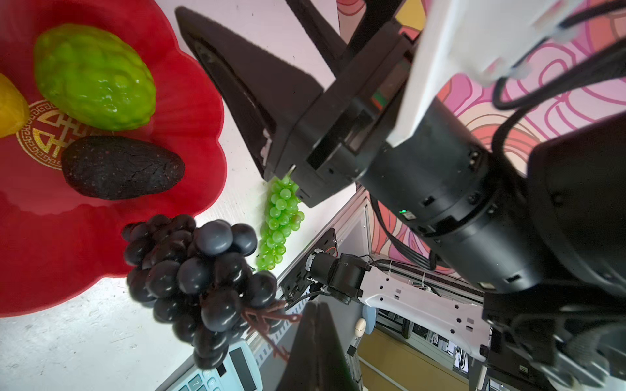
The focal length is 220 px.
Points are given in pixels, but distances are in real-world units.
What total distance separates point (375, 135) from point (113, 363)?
1.199ft

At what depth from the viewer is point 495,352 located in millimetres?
291

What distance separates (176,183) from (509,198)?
27.7 centimetres

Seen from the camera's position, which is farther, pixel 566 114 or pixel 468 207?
pixel 566 114

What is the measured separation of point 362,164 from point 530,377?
15.04 inches

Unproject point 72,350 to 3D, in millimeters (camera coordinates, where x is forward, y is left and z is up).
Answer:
(221, 245, -150)

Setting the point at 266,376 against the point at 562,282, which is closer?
the point at 562,282

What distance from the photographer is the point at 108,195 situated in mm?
189

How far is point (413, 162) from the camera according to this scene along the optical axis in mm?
97

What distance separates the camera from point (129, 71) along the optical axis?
0.172 metres

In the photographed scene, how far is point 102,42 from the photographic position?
6.36 inches

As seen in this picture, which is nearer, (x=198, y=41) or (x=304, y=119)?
(x=304, y=119)

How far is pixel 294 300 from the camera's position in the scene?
0.478m

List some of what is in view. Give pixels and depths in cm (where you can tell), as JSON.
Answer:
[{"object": "dark avocado", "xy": [121, 167], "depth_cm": 18.7}, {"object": "bumpy lime-green ball", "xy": [95, 76], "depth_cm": 15.8}, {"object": "gold emblem", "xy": [44, 135]}]

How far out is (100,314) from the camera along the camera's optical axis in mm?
234

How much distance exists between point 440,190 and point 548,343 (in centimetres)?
9.1

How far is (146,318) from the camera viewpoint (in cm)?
27.0

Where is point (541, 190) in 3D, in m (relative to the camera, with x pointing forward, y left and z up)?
(0.085, -0.088, 0.000)
